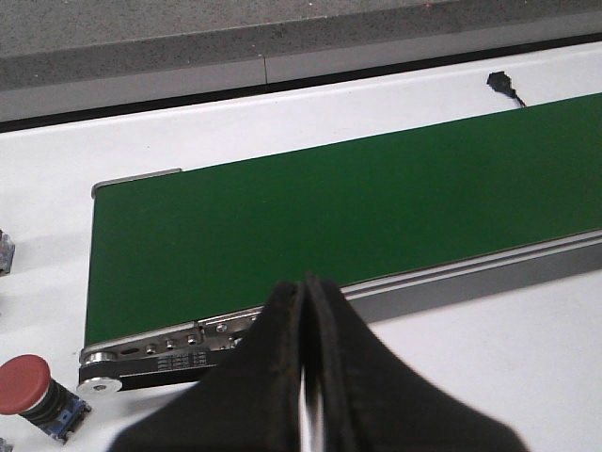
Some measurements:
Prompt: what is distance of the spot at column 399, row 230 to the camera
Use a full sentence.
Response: The z-distance from the camera to the spot at column 399, row 230 is 36.9 centimetres.

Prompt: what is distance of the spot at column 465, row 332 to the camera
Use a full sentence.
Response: The z-distance from the camera to the spot at column 465, row 332 is 38.3 centimetres.

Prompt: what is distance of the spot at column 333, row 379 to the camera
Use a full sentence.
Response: The z-distance from the camera to the spot at column 333, row 379 is 7.5 centimetres.

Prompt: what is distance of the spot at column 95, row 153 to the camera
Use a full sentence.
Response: The z-distance from the camera to the spot at column 95, row 153 is 53.3 centimetres.

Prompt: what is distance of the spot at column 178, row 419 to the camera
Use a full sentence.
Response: The z-distance from the camera to the spot at column 178, row 419 is 6.1 centimetres.

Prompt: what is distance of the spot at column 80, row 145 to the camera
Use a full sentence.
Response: The z-distance from the camera to the spot at column 80, row 145 is 54.3 centimetres.

